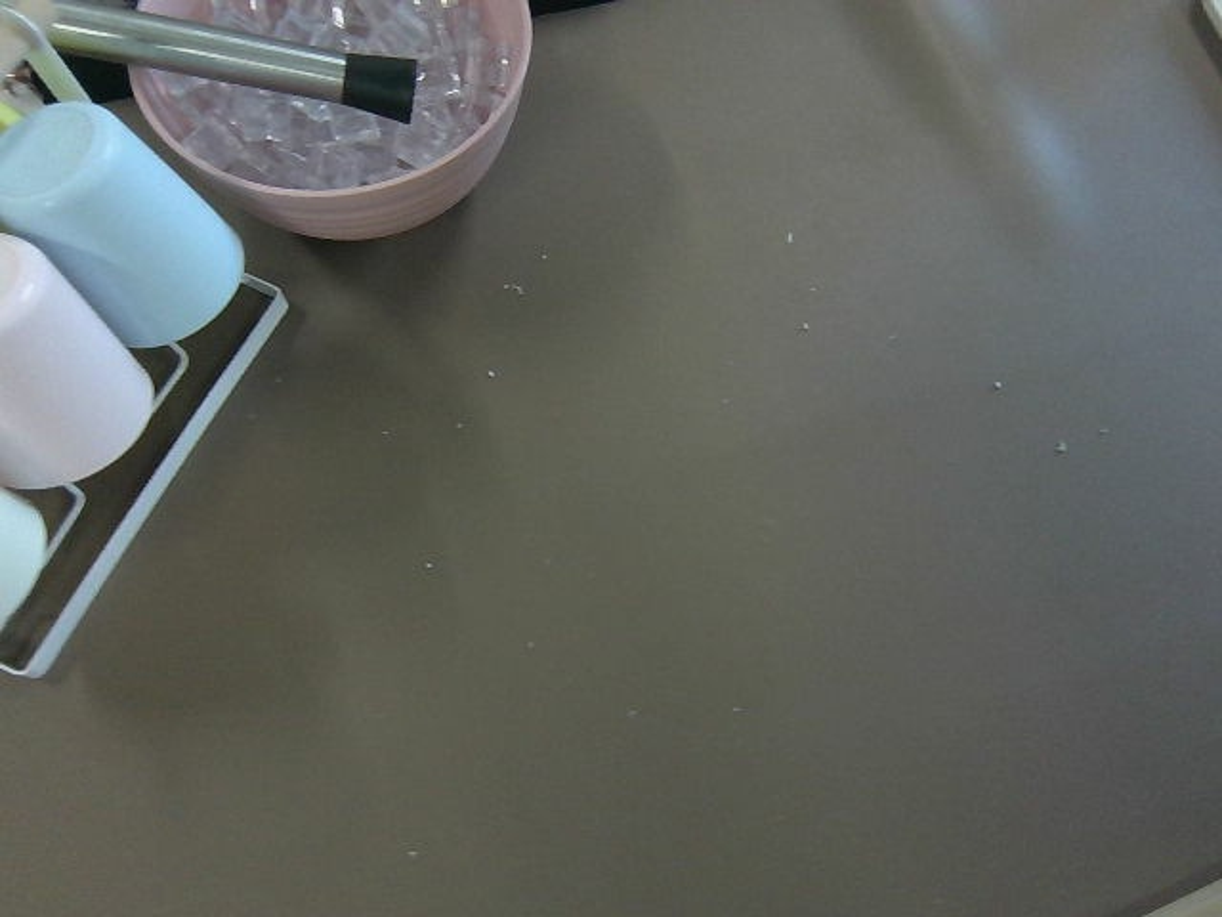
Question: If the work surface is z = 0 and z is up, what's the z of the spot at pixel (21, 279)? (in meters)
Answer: The spot at pixel (21, 279) is 0.159 m above the work surface.

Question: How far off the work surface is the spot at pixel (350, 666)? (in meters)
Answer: Relative to the work surface, the height of the spot at pixel (350, 666) is 0.000 m.

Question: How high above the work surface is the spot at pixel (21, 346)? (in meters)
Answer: Relative to the work surface, the height of the spot at pixel (21, 346) is 0.149 m.

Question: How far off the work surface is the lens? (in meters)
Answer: The camera is 0.448 m above the work surface.

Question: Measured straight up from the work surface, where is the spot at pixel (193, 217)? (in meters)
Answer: The spot at pixel (193, 217) is 0.121 m above the work surface.

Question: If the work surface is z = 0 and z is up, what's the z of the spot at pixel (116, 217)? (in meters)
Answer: Measured up from the work surface, the spot at pixel (116, 217) is at 0.145 m.

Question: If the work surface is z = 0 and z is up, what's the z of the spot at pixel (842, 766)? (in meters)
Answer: Measured up from the work surface, the spot at pixel (842, 766) is at 0.000 m.

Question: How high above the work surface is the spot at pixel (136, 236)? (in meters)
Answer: Measured up from the work surface, the spot at pixel (136, 236) is at 0.135 m.

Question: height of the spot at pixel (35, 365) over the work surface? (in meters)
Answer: Measured up from the work surface, the spot at pixel (35, 365) is at 0.140 m.

